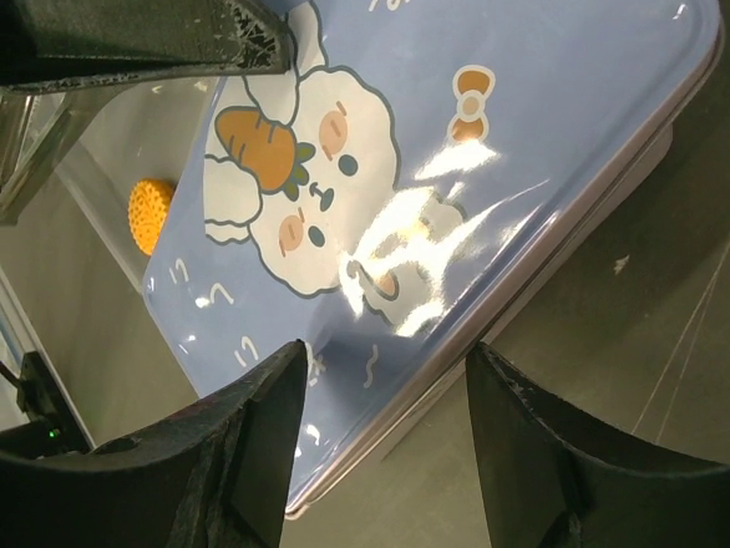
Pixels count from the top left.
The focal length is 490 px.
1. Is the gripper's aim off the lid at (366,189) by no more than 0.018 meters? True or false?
False
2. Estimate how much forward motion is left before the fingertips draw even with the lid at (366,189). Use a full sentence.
Only counting the approach direction, the lid at (366,189) is forward of the fingertip plane by 0.026 meters.
